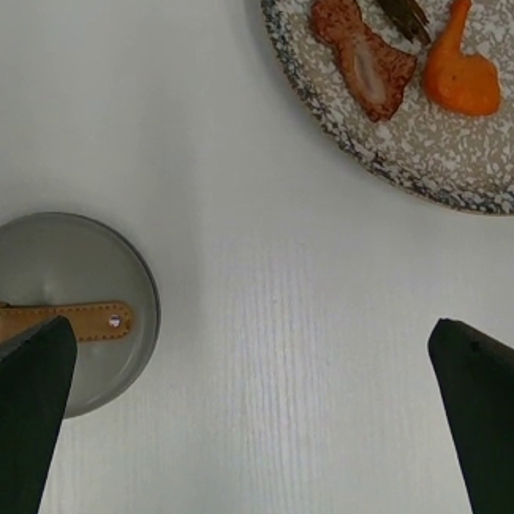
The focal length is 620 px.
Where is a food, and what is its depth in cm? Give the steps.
Location: (377, 70)
Edge pixels: (313, 7), (402, 98)
Apparent size = √((402 − 313)² + (98 − 7)²) = 127 px
Actual size ≈ 7.2 cm
Distance = focal length × actual size / apparent size = 620 × 7.2 / 127 = 35.1 cm
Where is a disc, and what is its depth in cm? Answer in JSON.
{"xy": [49, 258], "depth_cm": 30.9}
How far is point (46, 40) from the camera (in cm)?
33.1
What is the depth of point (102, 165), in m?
0.336
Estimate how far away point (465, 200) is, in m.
0.356
